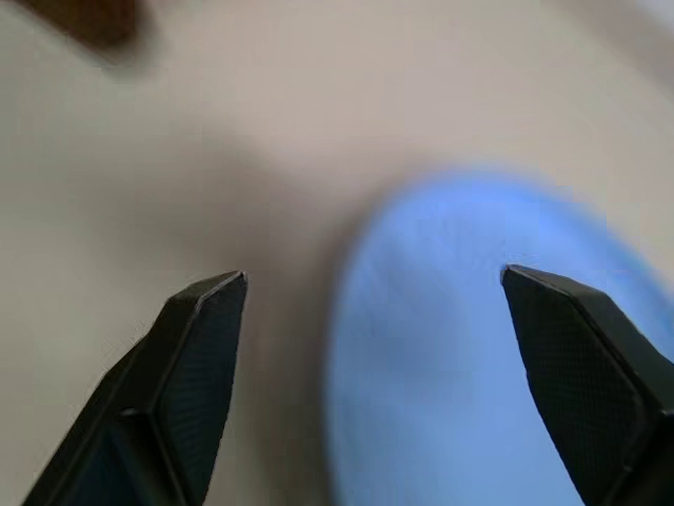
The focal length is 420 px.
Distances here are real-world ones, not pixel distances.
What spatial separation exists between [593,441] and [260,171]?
0.407 ft

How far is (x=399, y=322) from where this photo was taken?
5.58 inches

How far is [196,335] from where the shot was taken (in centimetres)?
7.0

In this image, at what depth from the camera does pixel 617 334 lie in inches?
2.58

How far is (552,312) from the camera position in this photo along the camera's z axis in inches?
3.12

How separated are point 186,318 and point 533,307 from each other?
0.069 metres

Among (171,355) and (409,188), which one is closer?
(171,355)

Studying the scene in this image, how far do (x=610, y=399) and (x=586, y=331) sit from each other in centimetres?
1.1

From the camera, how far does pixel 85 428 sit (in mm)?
57

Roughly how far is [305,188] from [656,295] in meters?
0.180

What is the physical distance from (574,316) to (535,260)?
0.430 feet

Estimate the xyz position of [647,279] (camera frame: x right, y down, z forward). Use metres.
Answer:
(0.155, 0.013, 0.202)

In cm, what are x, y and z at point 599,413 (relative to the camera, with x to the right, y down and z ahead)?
(4.3, 2.6, 6.6)

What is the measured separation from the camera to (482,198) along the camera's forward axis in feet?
0.606

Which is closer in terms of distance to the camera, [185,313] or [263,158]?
[185,313]

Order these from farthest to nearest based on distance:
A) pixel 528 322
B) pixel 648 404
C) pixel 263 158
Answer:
pixel 263 158, pixel 528 322, pixel 648 404

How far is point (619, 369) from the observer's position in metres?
0.062

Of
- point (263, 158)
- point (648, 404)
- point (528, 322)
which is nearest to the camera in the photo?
point (648, 404)

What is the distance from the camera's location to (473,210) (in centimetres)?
18.1

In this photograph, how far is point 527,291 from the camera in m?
0.091

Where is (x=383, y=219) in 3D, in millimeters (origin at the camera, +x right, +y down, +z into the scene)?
(20, -13, 158)

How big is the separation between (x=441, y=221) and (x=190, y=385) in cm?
12.8

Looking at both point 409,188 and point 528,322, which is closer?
point 528,322
